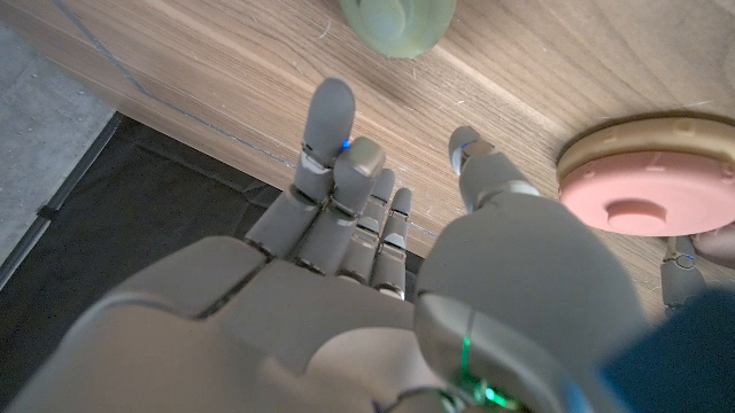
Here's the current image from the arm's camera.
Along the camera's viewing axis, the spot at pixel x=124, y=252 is 60.7cm out.
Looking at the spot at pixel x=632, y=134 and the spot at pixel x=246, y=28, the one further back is the spot at pixel x=246, y=28.
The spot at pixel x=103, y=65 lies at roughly 40.4cm from the camera.
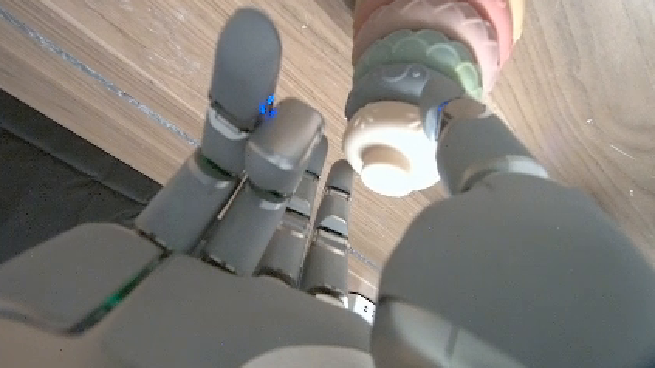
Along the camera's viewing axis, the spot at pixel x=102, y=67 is 37.8cm out.
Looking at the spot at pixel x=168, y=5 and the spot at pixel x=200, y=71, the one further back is the spot at pixel x=200, y=71.
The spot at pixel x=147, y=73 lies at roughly 36.1cm from the camera.
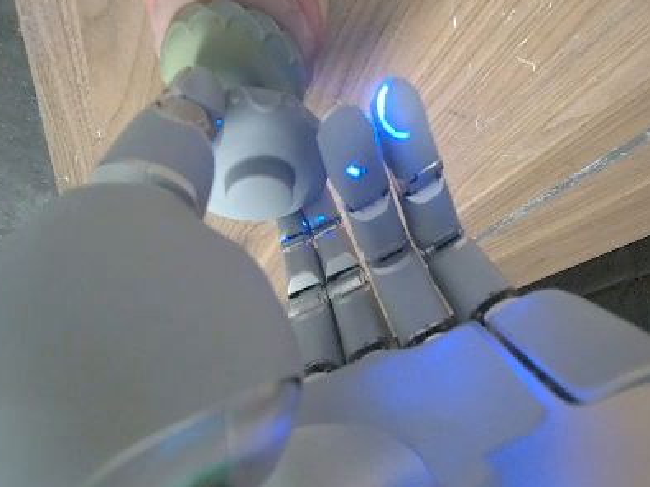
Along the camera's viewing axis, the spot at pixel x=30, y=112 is 93.8cm out.
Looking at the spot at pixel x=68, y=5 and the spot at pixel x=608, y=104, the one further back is the spot at pixel x=608, y=104.
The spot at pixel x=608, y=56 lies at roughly 24.8cm from the camera.
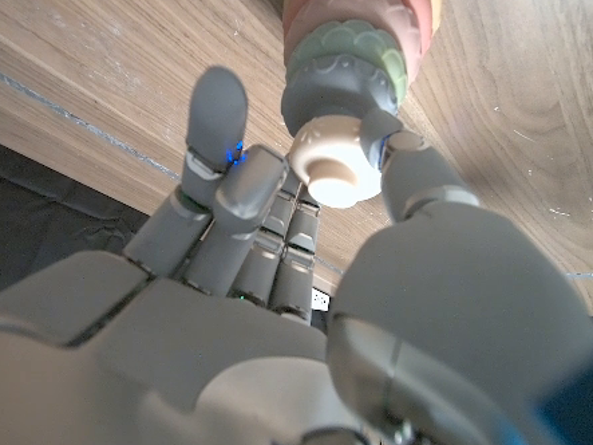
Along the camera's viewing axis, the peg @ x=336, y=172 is 13.2cm out.
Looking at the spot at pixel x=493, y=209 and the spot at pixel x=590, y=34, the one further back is the spot at pixel x=493, y=209.
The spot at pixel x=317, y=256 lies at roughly 65.0cm from the camera.
